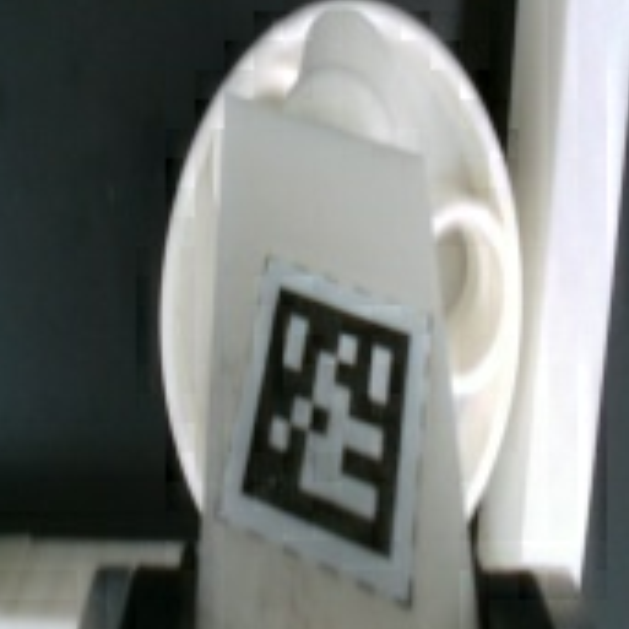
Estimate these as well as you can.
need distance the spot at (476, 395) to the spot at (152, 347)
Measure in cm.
10.3 centimeters
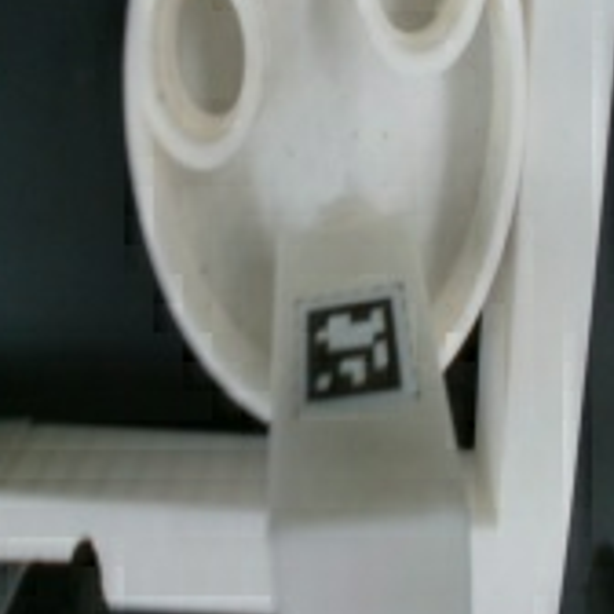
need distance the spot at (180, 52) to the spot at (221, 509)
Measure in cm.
7.6 centimeters
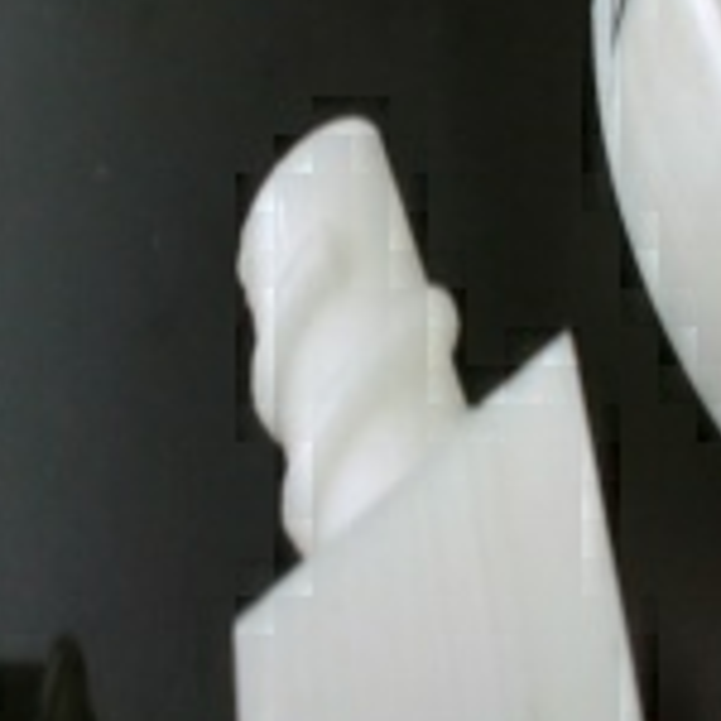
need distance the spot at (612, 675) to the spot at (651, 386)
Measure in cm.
4.7 centimeters
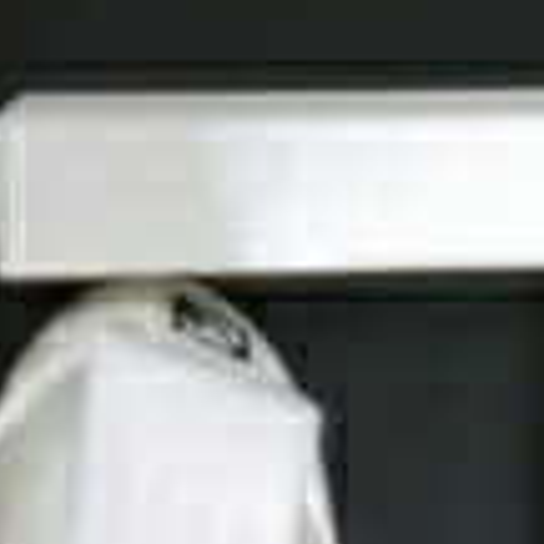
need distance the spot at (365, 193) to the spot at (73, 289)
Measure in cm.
7.9 centimeters
